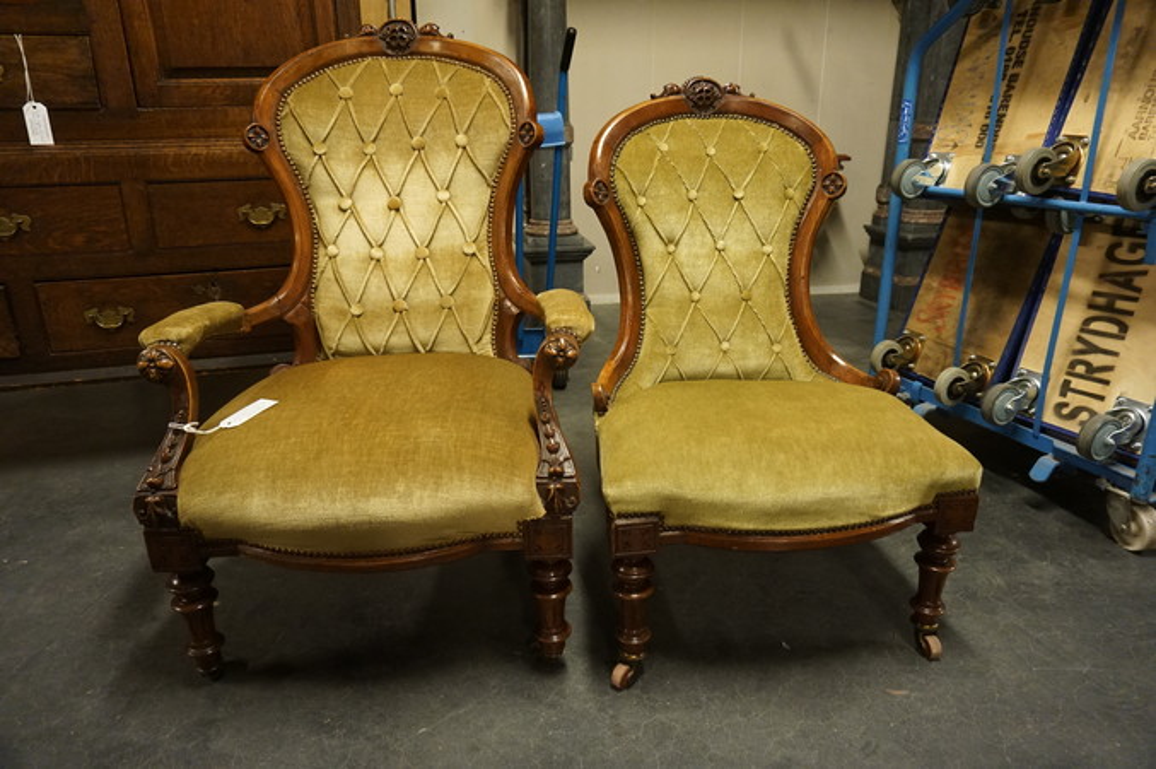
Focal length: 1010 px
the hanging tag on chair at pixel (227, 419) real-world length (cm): 16
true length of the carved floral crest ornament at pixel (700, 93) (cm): 18
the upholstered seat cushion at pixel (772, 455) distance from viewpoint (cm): 145
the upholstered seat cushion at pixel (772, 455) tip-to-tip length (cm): 55
